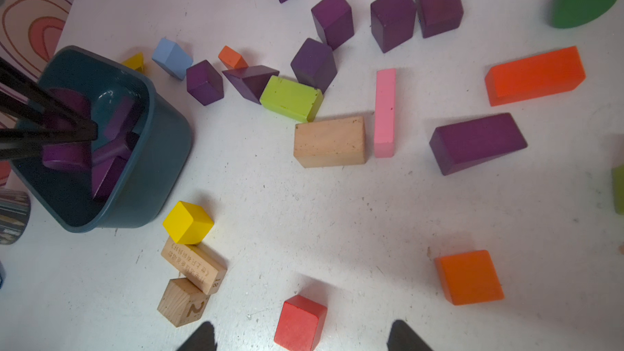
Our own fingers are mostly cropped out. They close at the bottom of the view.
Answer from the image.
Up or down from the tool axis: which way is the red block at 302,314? down
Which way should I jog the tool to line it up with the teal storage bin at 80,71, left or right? left
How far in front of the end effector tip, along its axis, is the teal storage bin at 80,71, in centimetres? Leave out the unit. 30.0
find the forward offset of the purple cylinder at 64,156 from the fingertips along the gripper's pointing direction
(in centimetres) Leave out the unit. 14.1
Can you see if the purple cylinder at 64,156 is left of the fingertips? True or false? True
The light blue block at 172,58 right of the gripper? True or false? False
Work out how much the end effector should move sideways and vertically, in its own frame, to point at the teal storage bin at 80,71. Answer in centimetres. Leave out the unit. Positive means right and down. [-31.2, -9.9]
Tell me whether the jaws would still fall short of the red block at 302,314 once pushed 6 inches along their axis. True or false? False
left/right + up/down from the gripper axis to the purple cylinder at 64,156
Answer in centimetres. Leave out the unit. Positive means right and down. [-21.8, -2.9]
